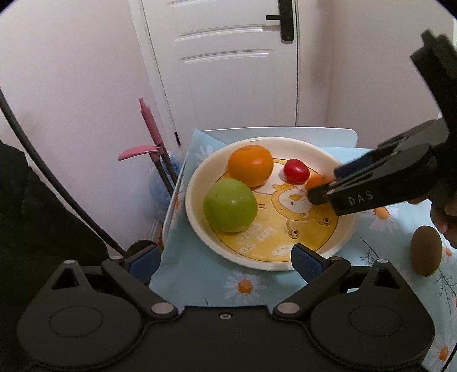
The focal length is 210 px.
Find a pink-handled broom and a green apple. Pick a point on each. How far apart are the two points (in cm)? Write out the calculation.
Pink-handled broom: at (149, 128), depth ~ 42.5 cm
Green apple: at (230, 205), depth ~ 20.5 cm
Gap in the image plane ~ 23.0 cm
Depth gap = 42.5 - 20.5 = 22.0 cm
Total distance = sqrt(gap in the image plane**2 + depth gap**2) = sqrt(23.0**2 + 22.0**2) = 31.8 cm
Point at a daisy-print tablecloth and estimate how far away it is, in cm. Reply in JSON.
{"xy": [200, 280], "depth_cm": 20.4}
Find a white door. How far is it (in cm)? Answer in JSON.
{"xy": [228, 71], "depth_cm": 99.6}
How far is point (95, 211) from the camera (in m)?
0.661
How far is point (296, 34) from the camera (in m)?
0.796
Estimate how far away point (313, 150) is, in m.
0.273
